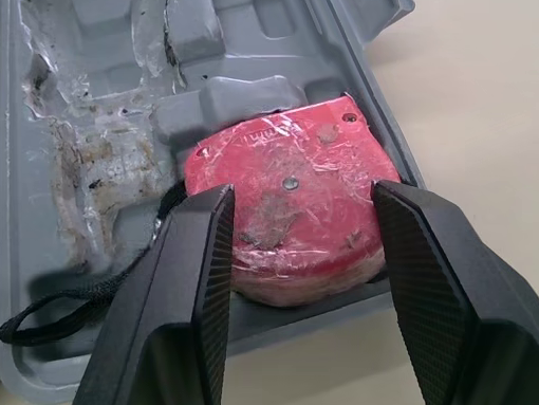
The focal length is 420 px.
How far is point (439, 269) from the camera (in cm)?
6.4
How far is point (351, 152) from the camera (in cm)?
11.8
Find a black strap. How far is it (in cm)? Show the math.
Position in the image: (96, 297)
Opposite edges: (73, 288), (90, 321)
Size in the image = sqrt((90 - 73)^2 + (321 - 288)^2) = 37 px
Actual size: about 1.0 cm
Depth = focal length * actual size / size in the image = 420 * 1.0 / 37 = 11.4 cm
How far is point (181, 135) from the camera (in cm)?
14.2
